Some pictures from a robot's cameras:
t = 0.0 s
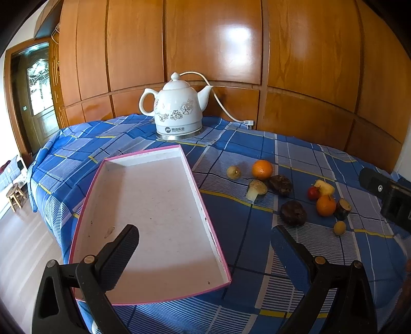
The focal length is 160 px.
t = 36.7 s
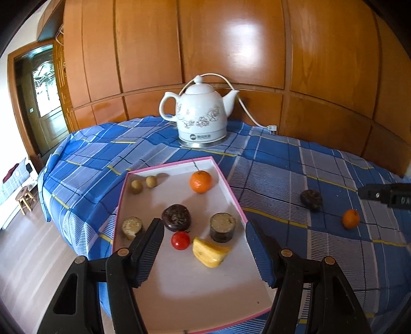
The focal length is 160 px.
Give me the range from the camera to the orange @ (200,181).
277mm
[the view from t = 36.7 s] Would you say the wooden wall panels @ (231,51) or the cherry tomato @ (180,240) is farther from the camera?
the wooden wall panels
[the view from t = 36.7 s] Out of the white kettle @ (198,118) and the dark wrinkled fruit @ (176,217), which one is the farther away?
the white kettle
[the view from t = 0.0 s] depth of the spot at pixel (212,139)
439mm
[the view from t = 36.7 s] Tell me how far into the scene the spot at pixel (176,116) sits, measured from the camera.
421mm
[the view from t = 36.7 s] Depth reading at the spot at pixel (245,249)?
198mm
